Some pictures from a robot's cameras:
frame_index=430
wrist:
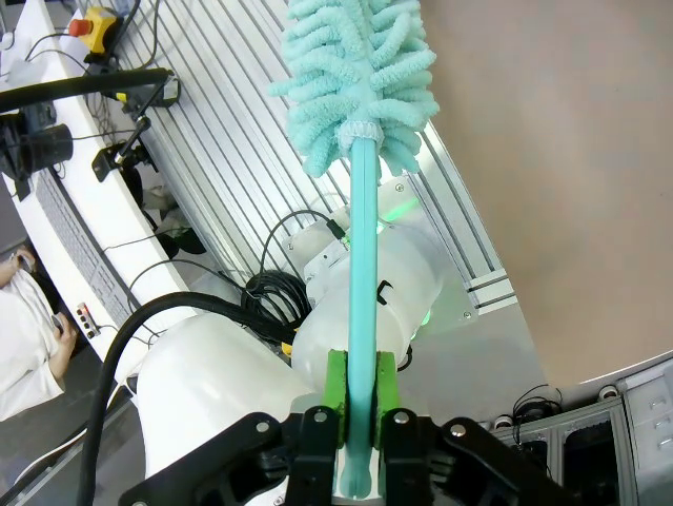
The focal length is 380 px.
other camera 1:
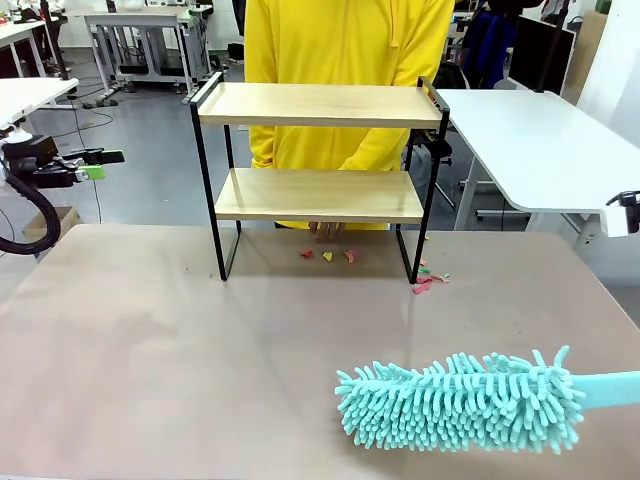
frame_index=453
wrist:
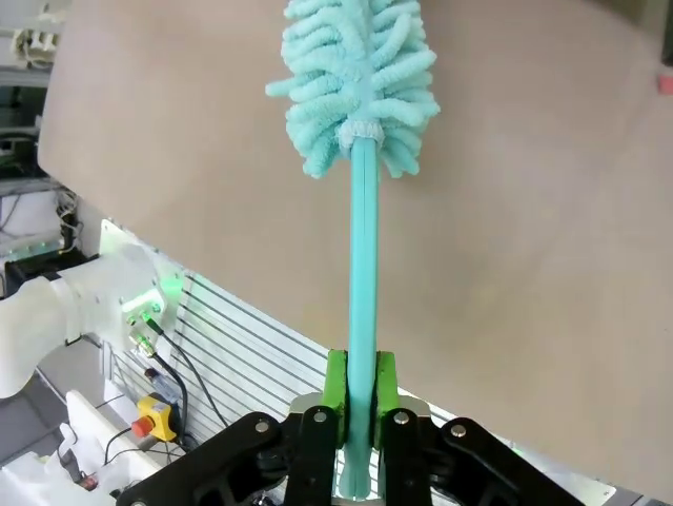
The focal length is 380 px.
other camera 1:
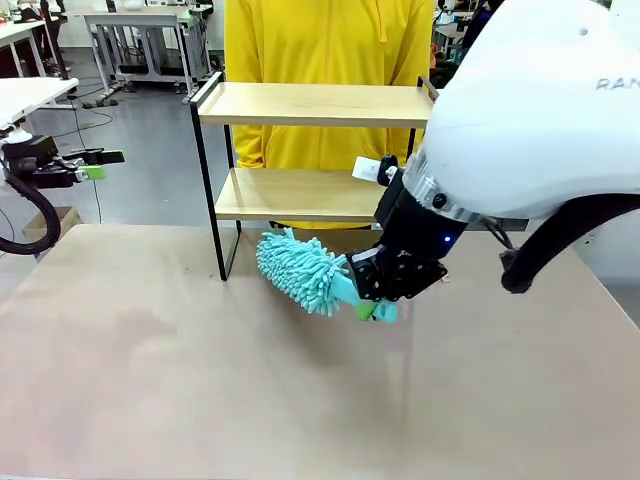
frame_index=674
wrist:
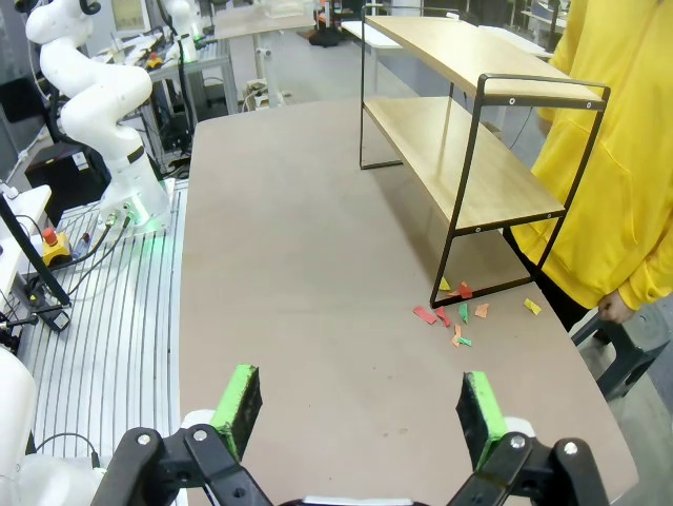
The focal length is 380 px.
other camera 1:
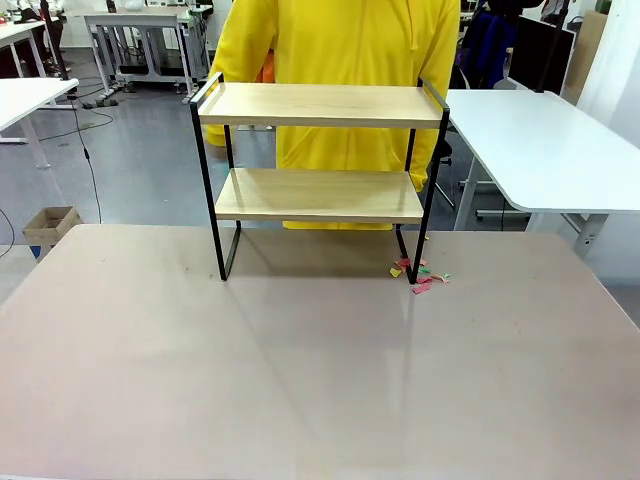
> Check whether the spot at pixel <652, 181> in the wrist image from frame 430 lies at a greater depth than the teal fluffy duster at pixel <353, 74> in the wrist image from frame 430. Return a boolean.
True
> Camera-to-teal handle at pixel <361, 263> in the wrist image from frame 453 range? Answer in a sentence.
In camera coordinates, the teal handle at pixel <361, 263> in the wrist image from frame 453 has a depth of 4.9 inches.
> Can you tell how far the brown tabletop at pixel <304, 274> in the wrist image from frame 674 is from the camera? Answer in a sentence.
The range from the camera to the brown tabletop at pixel <304, 274> in the wrist image from frame 674 is 24.7 inches.
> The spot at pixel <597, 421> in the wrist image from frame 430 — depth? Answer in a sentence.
In camera coordinates, the spot at pixel <597, 421> in the wrist image from frame 430 has a depth of 43.4 inches.
